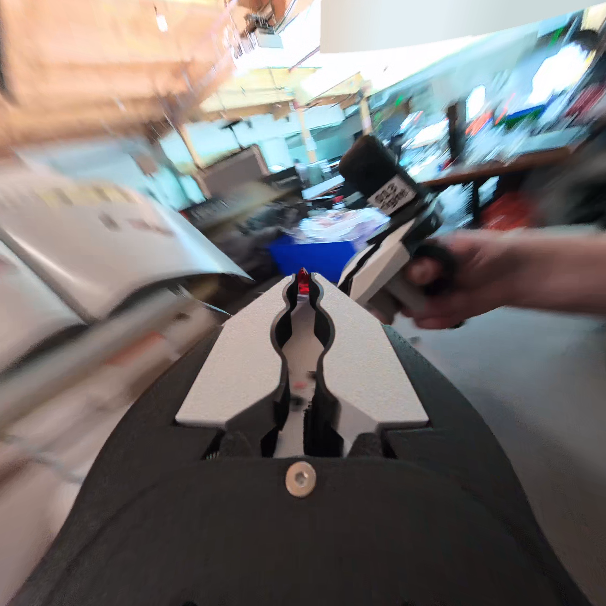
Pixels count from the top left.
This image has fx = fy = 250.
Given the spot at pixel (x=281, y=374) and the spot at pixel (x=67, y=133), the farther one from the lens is the spot at pixel (x=67, y=133).
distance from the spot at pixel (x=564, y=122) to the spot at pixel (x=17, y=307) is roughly 203.2cm
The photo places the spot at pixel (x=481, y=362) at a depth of 28.1cm.
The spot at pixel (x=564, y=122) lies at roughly 124.3cm from the camera.
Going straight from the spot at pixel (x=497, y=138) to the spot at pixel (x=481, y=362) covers 208.4cm.
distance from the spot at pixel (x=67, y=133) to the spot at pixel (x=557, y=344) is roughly 736.3cm
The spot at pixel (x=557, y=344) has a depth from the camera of 26.9cm.
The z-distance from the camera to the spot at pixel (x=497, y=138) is 165.8cm.
